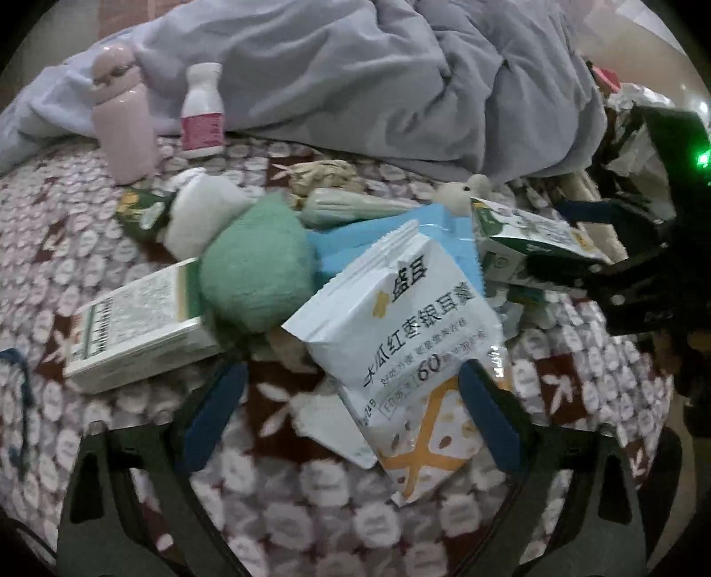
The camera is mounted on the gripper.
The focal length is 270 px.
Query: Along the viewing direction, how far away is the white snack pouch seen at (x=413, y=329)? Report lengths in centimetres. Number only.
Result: 10.8
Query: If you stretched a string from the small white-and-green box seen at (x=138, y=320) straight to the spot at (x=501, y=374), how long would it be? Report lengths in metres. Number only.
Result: 0.174
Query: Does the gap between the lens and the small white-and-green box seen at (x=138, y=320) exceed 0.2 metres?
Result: no
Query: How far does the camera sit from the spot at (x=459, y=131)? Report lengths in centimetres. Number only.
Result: 22.6
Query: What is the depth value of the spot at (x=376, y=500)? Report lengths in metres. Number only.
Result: 0.113
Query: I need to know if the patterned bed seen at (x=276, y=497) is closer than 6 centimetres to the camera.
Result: no
